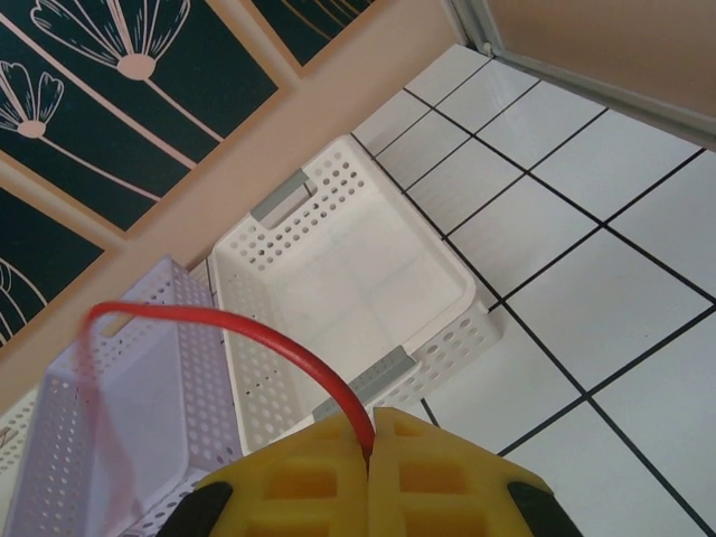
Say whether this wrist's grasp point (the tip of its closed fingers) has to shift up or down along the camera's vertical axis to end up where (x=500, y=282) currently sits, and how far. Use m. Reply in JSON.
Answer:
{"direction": "up", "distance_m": 0.027}

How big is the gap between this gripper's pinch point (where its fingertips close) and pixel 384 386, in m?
0.209

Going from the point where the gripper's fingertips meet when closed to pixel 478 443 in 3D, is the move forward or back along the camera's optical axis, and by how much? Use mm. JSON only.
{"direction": "forward", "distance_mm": 221}

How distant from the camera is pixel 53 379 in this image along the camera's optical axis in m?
0.608

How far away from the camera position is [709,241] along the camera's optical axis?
0.982ft

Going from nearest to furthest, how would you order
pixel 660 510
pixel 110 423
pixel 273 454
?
pixel 273 454, pixel 660 510, pixel 110 423

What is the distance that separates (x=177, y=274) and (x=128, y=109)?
0.719 feet

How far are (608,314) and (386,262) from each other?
0.215 meters

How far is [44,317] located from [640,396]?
0.779 metres

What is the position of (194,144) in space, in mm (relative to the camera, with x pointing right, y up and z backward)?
(-227, 178, -611)

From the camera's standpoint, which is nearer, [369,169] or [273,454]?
[273,454]

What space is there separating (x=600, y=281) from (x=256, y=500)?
33.1 centimetres

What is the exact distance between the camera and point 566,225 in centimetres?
36.9

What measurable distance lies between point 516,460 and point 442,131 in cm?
38.3

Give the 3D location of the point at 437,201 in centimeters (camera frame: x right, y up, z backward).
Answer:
(8.6, 7.6, -47.2)

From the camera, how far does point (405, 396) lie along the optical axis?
34.2cm

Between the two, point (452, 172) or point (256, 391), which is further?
point (452, 172)

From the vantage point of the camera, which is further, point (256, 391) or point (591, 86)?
point (591, 86)

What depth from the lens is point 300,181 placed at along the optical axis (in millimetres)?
505

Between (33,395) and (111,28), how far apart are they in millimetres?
490

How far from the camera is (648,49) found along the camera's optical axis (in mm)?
401

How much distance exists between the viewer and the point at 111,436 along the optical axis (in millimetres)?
576

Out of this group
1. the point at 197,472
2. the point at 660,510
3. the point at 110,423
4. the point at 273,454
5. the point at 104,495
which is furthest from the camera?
the point at 110,423

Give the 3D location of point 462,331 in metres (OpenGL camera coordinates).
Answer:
(0.072, -0.040, -0.303)

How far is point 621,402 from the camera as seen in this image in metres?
0.277

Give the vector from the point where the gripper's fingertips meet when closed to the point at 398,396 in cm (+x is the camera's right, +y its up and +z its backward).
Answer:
(2.9, -5.9, -24.2)

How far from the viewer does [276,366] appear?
17.26 inches
